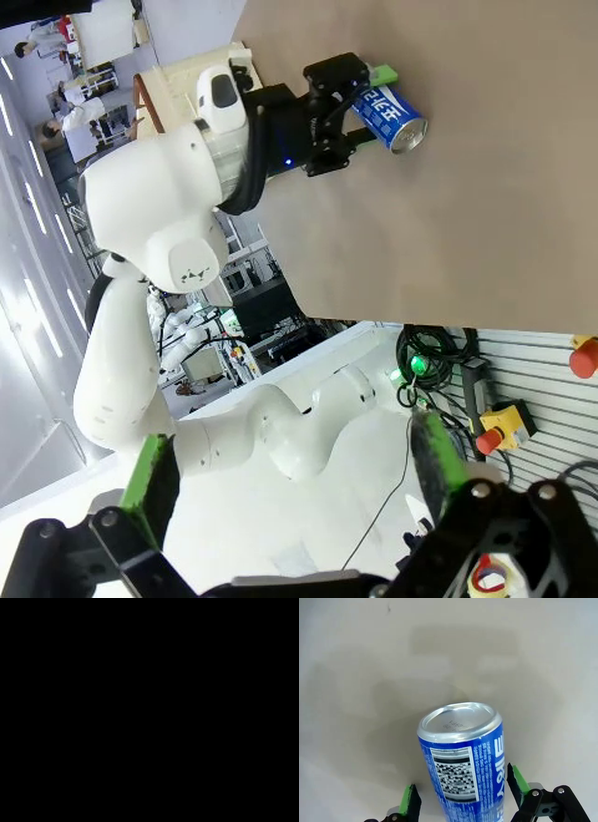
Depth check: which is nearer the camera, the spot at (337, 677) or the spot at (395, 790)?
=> The spot at (337, 677).
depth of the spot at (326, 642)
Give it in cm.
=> ~9.8 centimeters.
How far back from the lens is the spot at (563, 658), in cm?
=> ~12.6 centimeters.
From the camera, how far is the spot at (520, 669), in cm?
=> ~12.6 centimeters.
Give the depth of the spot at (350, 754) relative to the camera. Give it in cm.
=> ~13.4 centimeters.
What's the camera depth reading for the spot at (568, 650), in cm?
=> ~12.4 centimeters.
